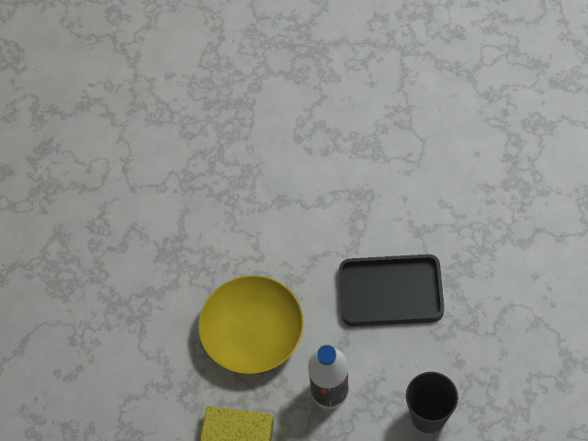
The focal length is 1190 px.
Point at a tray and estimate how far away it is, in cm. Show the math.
Pixel: (391, 290)
Edge pixels: (341, 293), (442, 287)
Size in the image = √((442 − 341)² + (293 − 287)²) = 101 px
Actual size ≈ 18.1 cm
Distance = focal length × actual size / size in the image = 1190 × 18.1 / 101 = 213.3 cm
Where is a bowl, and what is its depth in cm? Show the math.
Pixel: (251, 323)
Edge pixels: (214, 360), (287, 288)
Size in the image = √((287 − 214)² + (360 − 288)²) = 103 px
Actual size ≈ 18.2 cm
Distance = focal length × actual size / size in the image = 1190 × 18.2 / 103 = 210.3 cm
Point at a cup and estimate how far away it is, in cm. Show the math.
Pixel: (431, 401)
Edge pixels: (424, 373), (441, 428)
Size in the image = √((441 − 424)² + (428 − 373)²) = 58 px
Actual size ≈ 9.3 cm
Distance = focal length × actual size / size in the image = 1190 × 9.3 / 58 = 190.8 cm
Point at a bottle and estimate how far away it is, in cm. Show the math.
Pixel: (328, 377)
Edge pixels: (310, 378), (347, 374)
Size in the image = √((347 − 310)² + (378 − 374)²) = 37 px
Actual size ≈ 6.1 cm
Distance = focal length × actual size / size in the image = 1190 × 6.1 / 37 = 196.2 cm
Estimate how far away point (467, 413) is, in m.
2.033
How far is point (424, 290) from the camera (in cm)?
213.4
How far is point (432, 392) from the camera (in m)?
2.015
